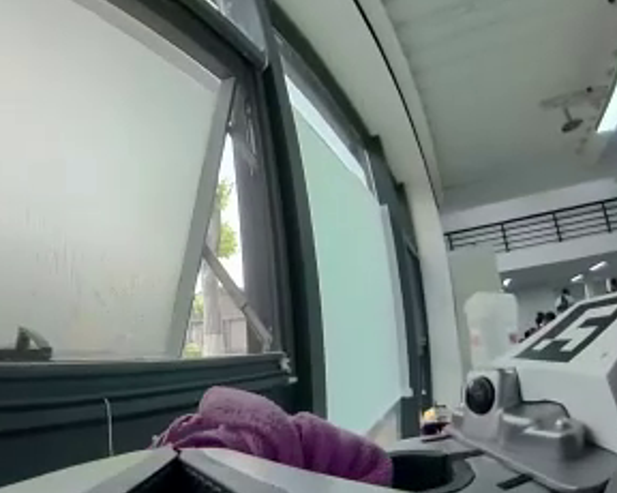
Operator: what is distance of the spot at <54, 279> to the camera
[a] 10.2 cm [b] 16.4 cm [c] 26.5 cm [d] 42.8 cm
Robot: [d] 42.8 cm
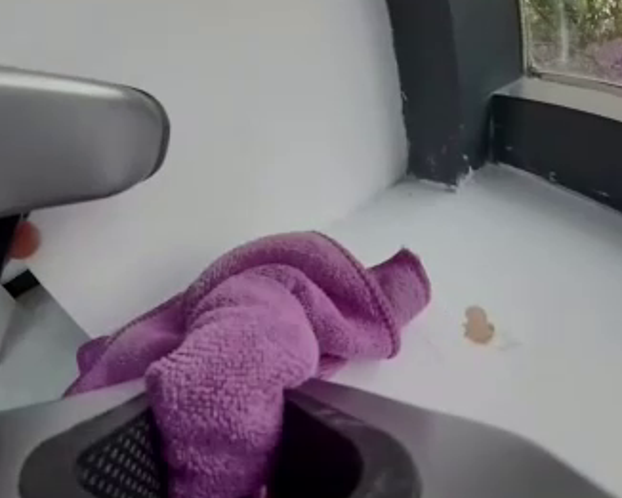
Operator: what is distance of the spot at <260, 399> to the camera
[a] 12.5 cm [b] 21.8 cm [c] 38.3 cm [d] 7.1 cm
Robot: [d] 7.1 cm
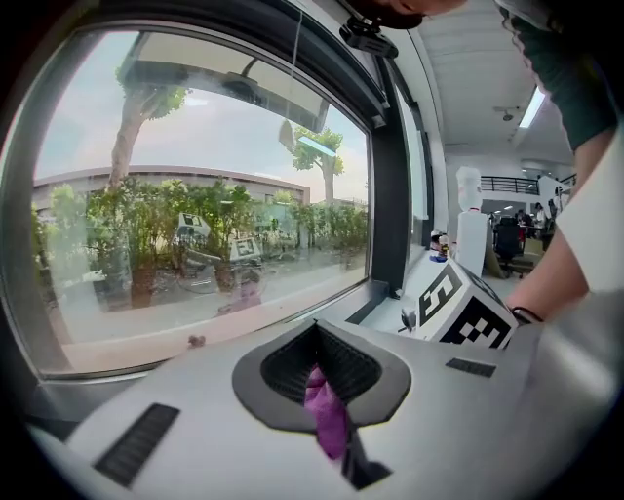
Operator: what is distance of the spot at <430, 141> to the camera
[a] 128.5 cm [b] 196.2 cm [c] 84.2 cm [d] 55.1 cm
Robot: [b] 196.2 cm
